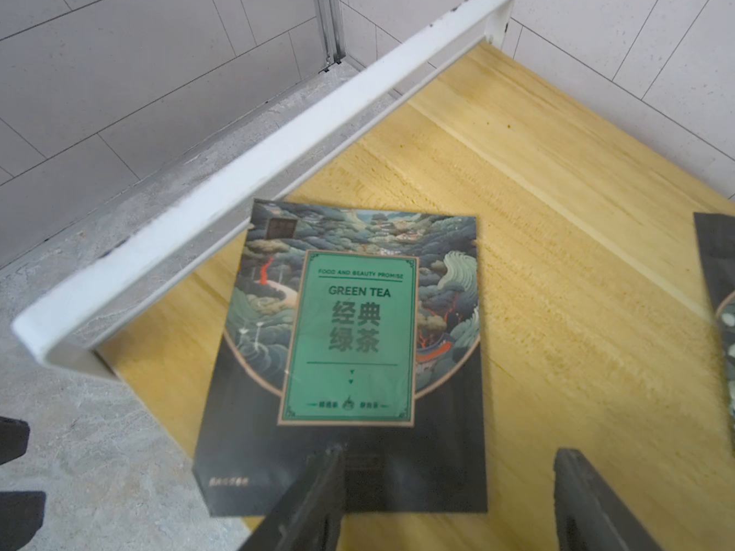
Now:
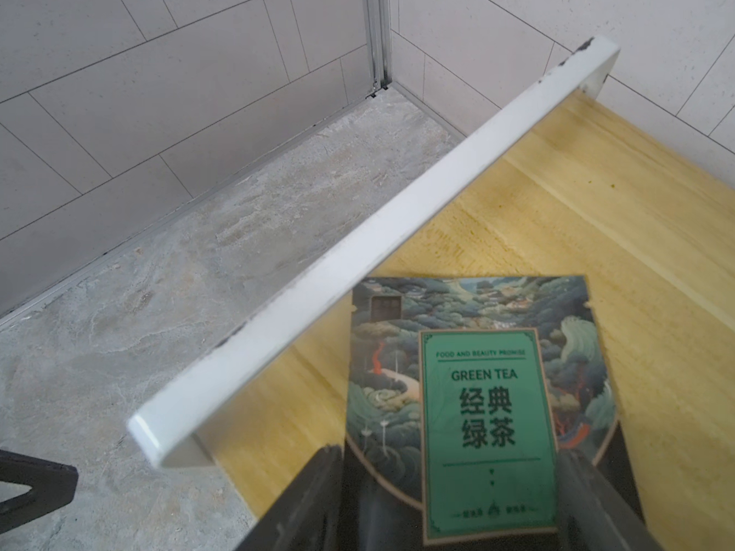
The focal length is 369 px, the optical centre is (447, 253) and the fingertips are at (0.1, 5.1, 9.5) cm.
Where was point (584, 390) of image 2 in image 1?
[453, 314]
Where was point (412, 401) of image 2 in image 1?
[288, 307]
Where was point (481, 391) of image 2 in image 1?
[354, 305]
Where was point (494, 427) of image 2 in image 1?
[360, 336]
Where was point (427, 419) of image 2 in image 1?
[299, 323]
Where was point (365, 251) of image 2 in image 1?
[252, 174]
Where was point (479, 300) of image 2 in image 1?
[371, 229]
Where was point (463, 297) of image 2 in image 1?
[356, 226]
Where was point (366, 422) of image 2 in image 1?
[245, 323]
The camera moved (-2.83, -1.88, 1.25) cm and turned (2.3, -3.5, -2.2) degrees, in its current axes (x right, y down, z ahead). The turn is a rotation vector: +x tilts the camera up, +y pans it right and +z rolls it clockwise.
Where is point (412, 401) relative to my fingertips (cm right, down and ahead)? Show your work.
In image 1: (288, 307)
Lens distortion: small
Corrected for the turn = (288, 307) rotated by (-2.3, 3.5, 2.2) degrees = (311, 315)
Parallax in x = 311 - 412 = -101 px
Pixels from centre = 311 - 447 = -136 px
Depth = (focal length × move right - pixels from centre × move ahead) / parallax = (369 × (-2.83) - (-136) × 1.25) / (-101) = (-1044.27 - (-170)) / (-101) = -874.27 / (-101) = 8.7 cm
Right of the camera ≈ -0.8 cm
Down from the camera ≈ 3.2 cm
Offset = (right, down, depth) - fingertips = (-0.8, 3.2, 8.7) - (0.1, 5.1, 9.5) = (-0.9, -1.9, -0.8) cm
Between the fingers? no
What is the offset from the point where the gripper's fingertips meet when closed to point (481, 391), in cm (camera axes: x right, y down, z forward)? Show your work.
In image 1: (354, 305)
Lens distortion: small
Corrected for the turn = (354, 305) rotated by (-2.3, 3.5, 2.2) degrees = (375, 316)
Parallax in x = 375 - 481 = -106 px
Pixels from centre = 375 - 447 = -72 px
Depth = (focal length × move right - pixels from centre × move ahead) / parallax = (369 × (-2.83) - (-72) × 1.25) / (-106) = (-1044.27 - (-90)) / (-106) = -954.27 / (-106) = 9.0 cm
Right of the camera ≈ 0.8 cm
Down from the camera ≈ 3.1 cm
Offset = (right, down, depth) - fingertips = (0.8, 3.1, 9.0) - (0.1, 5.1, 9.5) = (0.7, -2.0, -0.5) cm
Between the fingers? no
